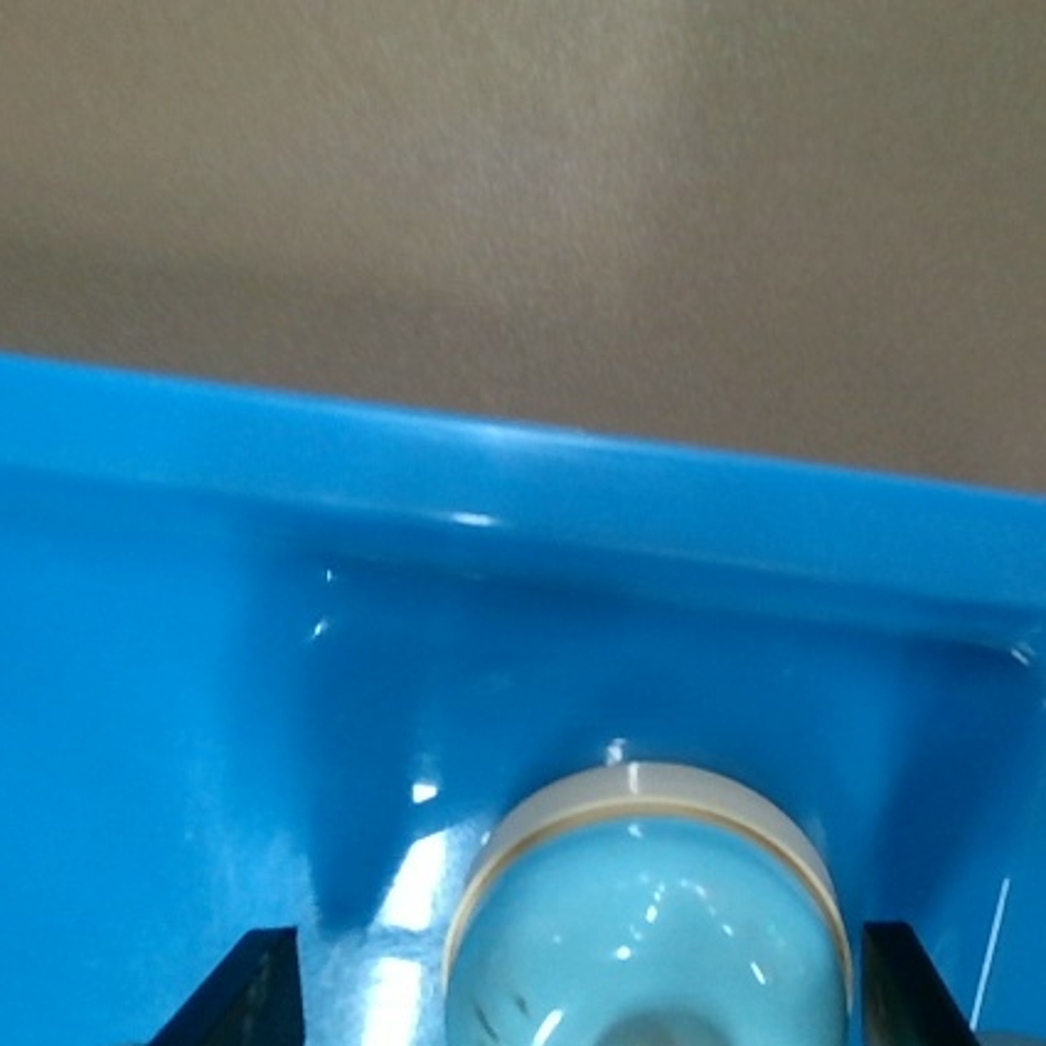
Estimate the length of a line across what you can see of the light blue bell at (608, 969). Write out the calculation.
Physical size ~ 5.7 cm
Edge pixels: (444, 969), (852, 969)
Size in the image = 852 - 444 = 408 px
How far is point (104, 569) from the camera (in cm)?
15.1
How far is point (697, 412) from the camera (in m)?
0.146
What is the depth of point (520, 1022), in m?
0.120
